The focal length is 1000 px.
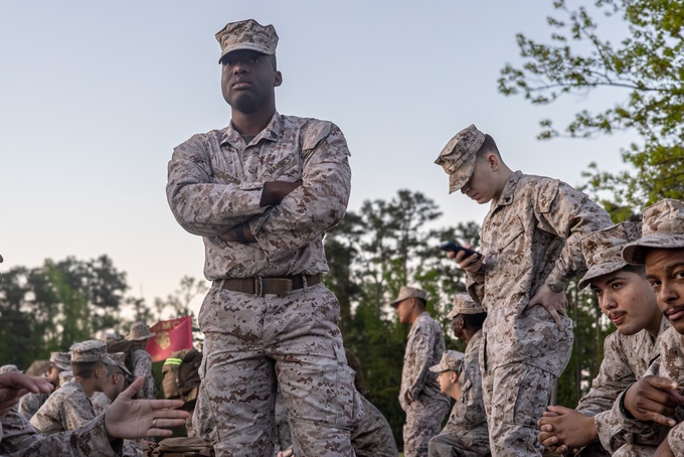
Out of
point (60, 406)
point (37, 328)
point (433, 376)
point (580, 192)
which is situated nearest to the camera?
point (580, 192)

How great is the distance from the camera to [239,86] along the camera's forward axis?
16.1 feet

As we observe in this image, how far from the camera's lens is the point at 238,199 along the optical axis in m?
4.45

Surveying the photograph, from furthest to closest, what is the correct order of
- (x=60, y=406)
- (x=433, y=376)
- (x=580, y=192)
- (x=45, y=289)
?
(x=45, y=289)
(x=433, y=376)
(x=60, y=406)
(x=580, y=192)

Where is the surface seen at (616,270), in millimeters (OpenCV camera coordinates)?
(1183, 182, 4374)

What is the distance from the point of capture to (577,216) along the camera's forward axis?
525 cm

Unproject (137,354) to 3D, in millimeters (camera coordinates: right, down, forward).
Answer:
(-2553, 1574, 12275)

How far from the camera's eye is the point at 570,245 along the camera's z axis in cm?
522

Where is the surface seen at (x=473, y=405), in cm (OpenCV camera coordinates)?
(111, 150, 846)

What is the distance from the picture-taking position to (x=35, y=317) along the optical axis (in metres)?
67.6

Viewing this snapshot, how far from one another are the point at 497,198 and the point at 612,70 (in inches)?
330

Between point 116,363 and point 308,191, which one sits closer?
point 308,191

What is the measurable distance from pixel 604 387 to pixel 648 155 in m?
8.58

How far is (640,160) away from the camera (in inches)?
511

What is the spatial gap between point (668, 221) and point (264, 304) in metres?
1.80

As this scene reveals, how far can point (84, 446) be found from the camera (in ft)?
11.4

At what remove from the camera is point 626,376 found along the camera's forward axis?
4.88 m

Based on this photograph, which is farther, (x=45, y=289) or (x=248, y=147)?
(x=45, y=289)

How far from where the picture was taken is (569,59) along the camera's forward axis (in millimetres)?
13908

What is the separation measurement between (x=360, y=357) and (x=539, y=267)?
27.1 metres

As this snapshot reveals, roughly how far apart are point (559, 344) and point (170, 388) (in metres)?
3.55

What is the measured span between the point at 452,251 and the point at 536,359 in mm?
734

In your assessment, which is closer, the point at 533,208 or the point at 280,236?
the point at 280,236
